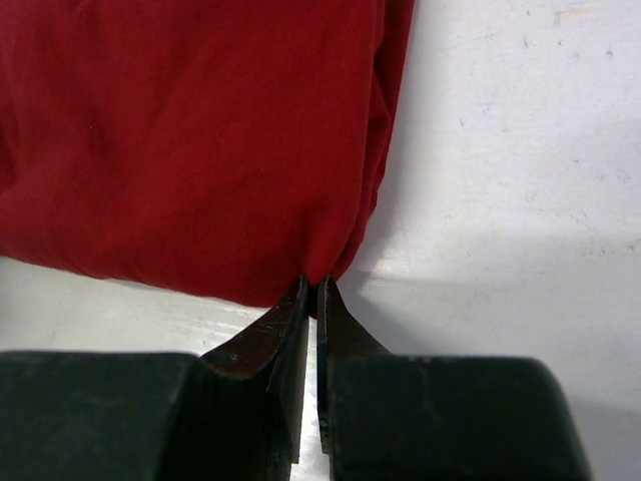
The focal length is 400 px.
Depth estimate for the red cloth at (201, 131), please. approx. 14.7 centimetres
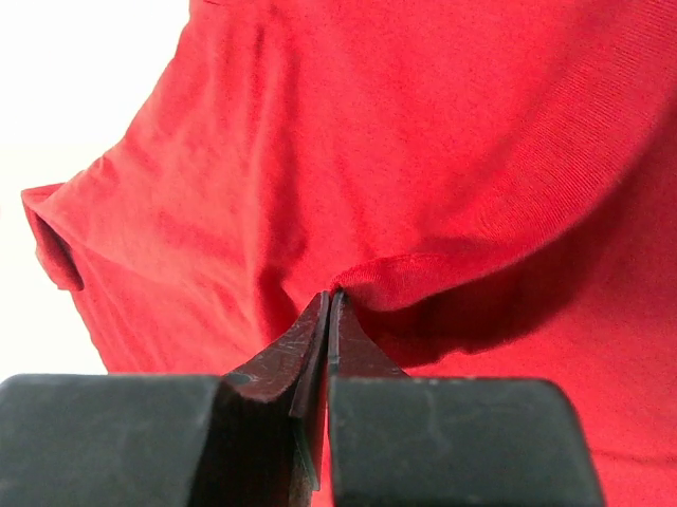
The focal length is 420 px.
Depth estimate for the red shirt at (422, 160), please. approx. 15.8 centimetres
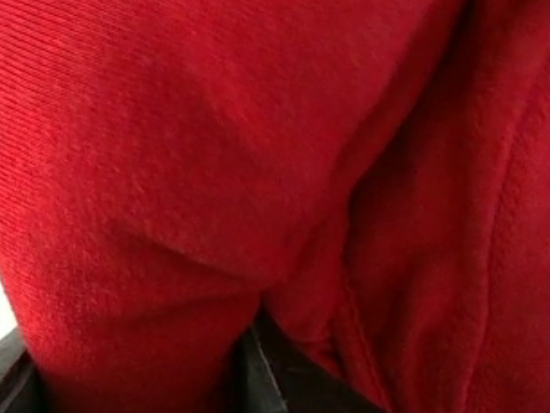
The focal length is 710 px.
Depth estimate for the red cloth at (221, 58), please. approx. 8.5 centimetres
